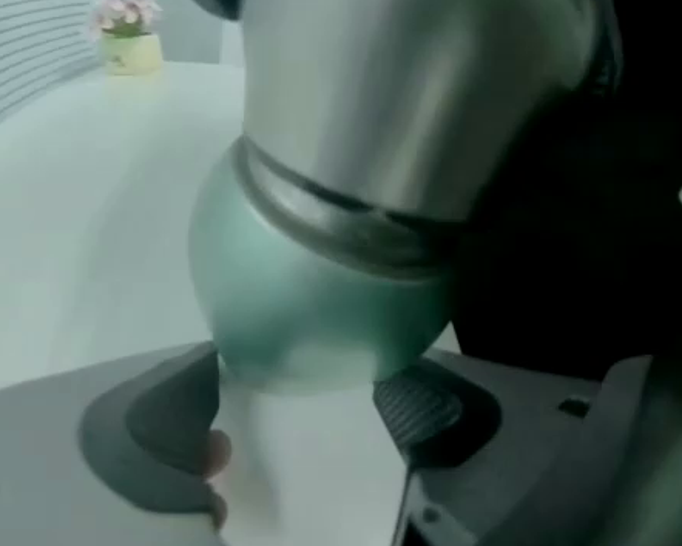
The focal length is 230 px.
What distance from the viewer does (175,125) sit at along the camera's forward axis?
0.608ft

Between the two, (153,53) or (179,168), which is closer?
(179,168)

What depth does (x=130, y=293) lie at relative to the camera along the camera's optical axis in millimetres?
98

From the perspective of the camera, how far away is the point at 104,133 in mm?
141

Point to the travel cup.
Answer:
[317,287]

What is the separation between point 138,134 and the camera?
15.8cm

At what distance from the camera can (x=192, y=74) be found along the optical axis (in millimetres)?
284

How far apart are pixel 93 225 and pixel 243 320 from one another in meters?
0.15

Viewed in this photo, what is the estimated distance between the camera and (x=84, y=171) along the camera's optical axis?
0.374 feet

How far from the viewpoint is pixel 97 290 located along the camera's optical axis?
8.9cm

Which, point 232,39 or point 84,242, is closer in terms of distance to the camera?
point 84,242

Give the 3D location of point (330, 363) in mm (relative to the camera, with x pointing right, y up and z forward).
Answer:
(-2, -27, 70)

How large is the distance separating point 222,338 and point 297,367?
0.03m

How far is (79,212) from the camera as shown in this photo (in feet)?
0.33

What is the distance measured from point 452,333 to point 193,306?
17.6 centimetres

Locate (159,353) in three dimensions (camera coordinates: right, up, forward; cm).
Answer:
(-5.8, -3.0, 6.3)

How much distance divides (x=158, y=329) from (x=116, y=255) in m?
0.06

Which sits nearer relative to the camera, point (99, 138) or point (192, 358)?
point (192, 358)
